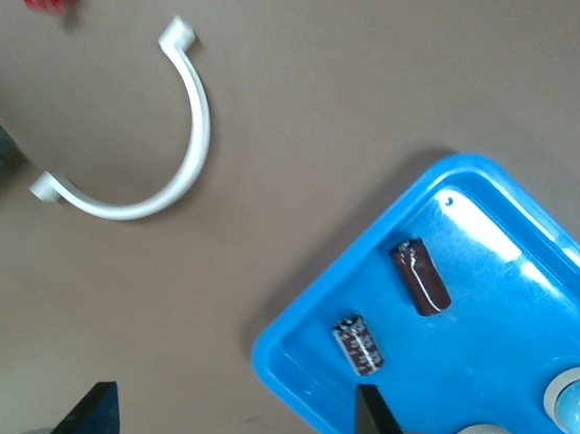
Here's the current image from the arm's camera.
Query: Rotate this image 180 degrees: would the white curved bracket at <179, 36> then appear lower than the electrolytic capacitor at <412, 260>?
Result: yes
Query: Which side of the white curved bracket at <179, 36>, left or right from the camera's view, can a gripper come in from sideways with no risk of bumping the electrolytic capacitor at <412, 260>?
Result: left
